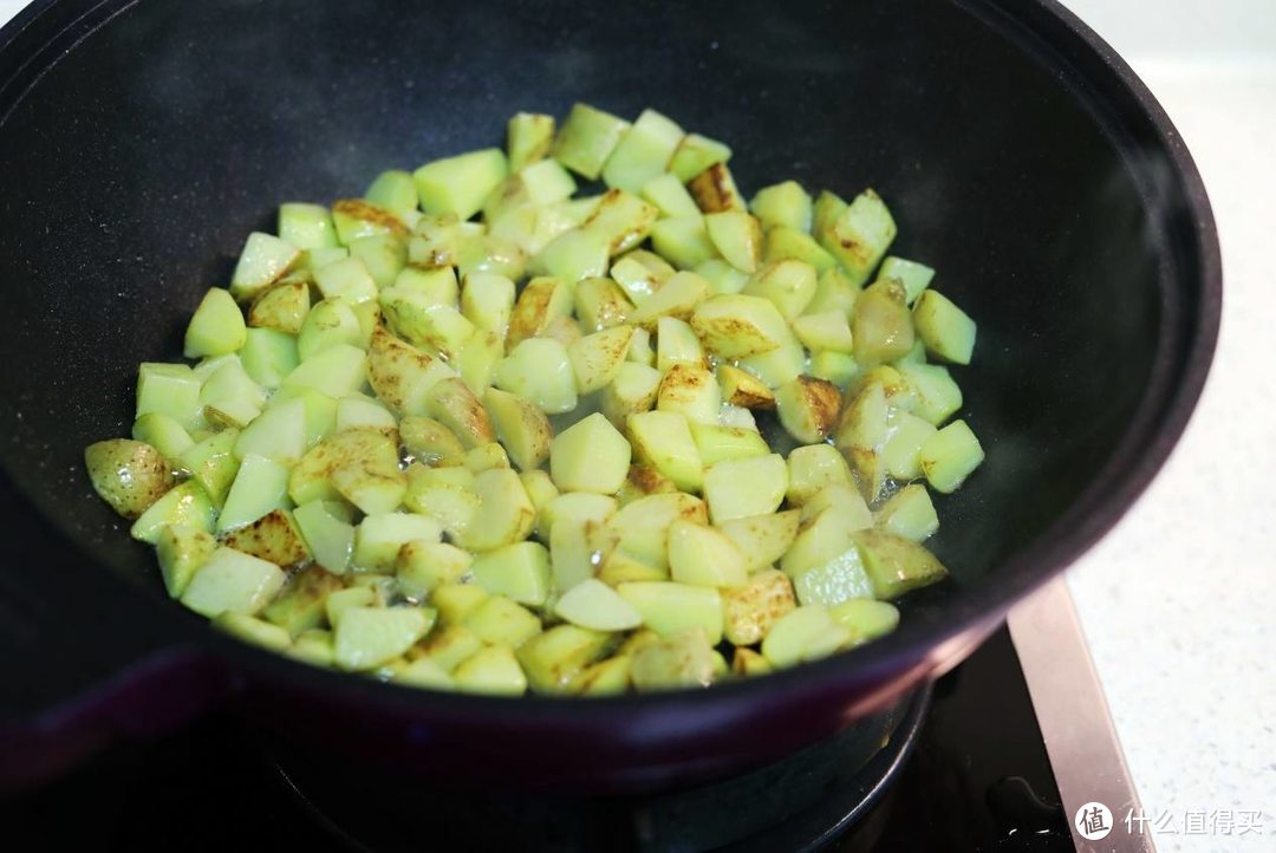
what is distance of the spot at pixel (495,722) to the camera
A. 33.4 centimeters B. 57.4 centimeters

A. 33.4 centimeters

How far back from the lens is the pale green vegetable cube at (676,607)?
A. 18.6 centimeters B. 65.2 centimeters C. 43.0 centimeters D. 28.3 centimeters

C. 43.0 centimeters

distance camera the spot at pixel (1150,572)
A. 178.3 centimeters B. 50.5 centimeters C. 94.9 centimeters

B. 50.5 centimeters

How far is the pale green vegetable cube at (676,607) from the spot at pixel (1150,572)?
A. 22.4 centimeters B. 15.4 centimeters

B. 15.4 centimeters

